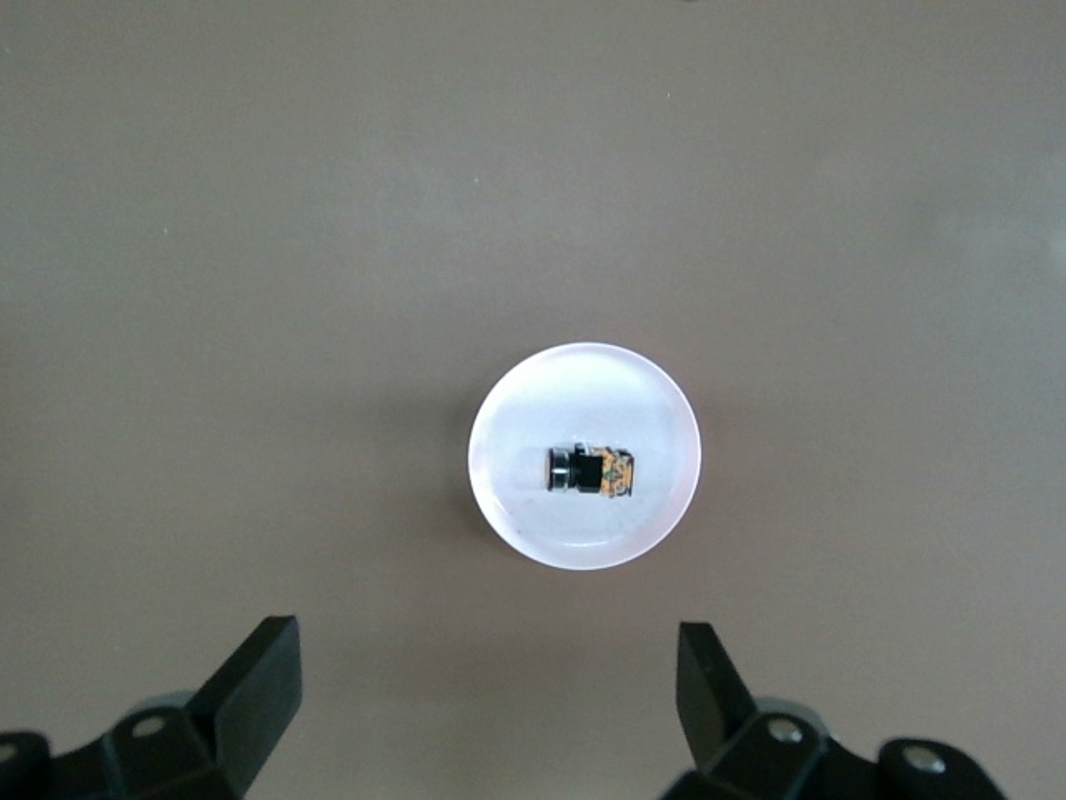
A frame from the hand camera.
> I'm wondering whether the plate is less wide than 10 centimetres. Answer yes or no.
no
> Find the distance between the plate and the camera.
Looking through the camera, the plate is about 52.1 centimetres away.
